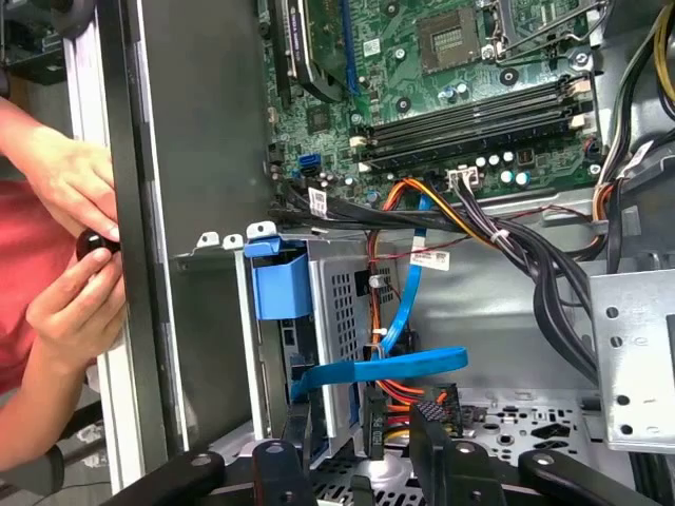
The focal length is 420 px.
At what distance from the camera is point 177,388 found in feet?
0.725

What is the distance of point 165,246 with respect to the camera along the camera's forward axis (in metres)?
0.222

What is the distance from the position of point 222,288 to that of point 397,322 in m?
0.122

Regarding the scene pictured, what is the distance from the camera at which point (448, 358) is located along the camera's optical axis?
175 mm

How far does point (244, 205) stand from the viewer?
1.043 feet

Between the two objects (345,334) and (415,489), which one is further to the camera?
(345,334)

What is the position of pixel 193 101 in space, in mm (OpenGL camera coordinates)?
(-91, 100, -267)

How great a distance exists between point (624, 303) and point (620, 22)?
0.696 ft

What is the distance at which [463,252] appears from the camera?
319 mm

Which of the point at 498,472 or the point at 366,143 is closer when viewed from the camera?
the point at 498,472

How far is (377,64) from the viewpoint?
325 mm

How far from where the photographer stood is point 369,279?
0.268 metres

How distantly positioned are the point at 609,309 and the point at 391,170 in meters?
0.202

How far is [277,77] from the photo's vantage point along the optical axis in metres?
0.357

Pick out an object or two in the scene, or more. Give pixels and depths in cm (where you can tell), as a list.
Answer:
- flat blue cable (390, 364)
- disk (280, 286): 20.4 cm

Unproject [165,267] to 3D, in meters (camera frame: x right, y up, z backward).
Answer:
(-0.090, -0.005, -0.222)

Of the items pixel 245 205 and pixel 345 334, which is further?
pixel 245 205

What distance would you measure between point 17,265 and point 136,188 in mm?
525
